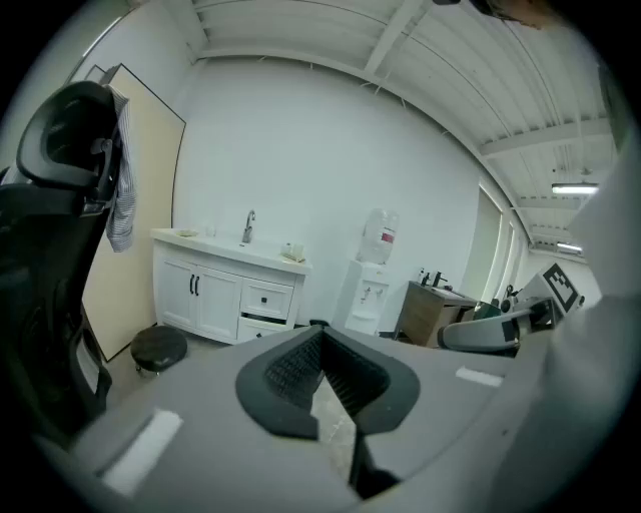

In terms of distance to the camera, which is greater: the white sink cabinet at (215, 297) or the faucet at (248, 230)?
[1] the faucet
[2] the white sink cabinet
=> [1]
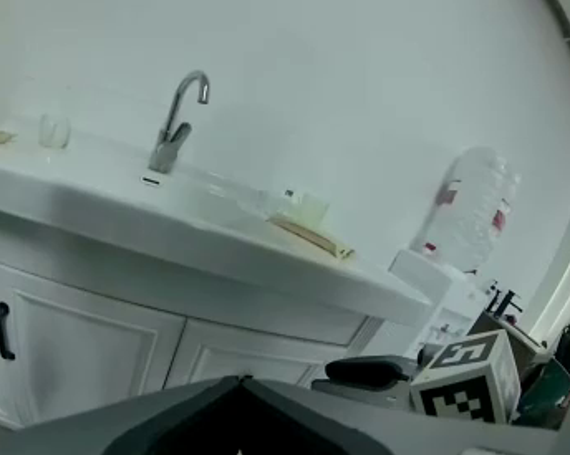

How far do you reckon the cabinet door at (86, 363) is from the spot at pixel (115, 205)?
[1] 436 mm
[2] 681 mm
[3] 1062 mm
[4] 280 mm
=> [4]
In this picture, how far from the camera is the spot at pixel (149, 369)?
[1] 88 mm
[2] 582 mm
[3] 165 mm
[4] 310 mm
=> [4]
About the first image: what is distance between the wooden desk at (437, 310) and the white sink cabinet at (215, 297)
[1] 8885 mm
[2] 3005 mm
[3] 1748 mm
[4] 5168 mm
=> [3]
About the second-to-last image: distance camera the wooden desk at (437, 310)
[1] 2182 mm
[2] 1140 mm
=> [2]
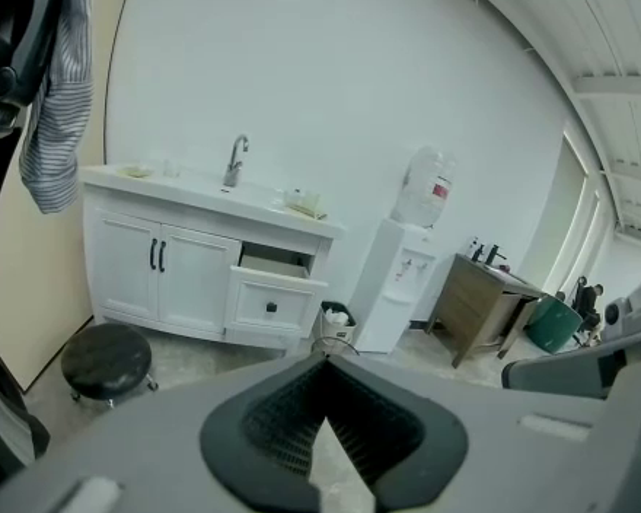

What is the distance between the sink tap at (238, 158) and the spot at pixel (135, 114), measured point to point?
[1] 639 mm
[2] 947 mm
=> [1]
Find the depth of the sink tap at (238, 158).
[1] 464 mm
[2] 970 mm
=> [2]
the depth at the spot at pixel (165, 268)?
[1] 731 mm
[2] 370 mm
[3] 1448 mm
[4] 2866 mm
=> [1]
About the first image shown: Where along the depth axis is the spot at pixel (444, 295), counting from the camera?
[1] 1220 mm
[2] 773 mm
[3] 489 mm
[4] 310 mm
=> [1]
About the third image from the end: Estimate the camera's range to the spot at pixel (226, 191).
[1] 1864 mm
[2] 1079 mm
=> [2]
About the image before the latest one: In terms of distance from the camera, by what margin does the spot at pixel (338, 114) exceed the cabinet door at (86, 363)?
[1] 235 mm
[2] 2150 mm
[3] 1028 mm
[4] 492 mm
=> [4]
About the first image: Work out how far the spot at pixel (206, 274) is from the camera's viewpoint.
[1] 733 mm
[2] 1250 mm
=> [1]
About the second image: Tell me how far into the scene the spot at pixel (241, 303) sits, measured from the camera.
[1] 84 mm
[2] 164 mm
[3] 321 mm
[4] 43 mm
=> [3]
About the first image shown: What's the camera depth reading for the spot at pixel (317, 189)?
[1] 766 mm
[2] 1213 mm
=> [2]
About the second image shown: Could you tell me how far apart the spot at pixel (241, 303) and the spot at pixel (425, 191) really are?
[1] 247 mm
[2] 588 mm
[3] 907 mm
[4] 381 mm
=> [3]
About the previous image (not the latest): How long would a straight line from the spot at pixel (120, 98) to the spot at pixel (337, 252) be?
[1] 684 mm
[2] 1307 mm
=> [1]
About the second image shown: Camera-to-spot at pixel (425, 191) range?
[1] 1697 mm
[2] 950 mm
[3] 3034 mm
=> [2]
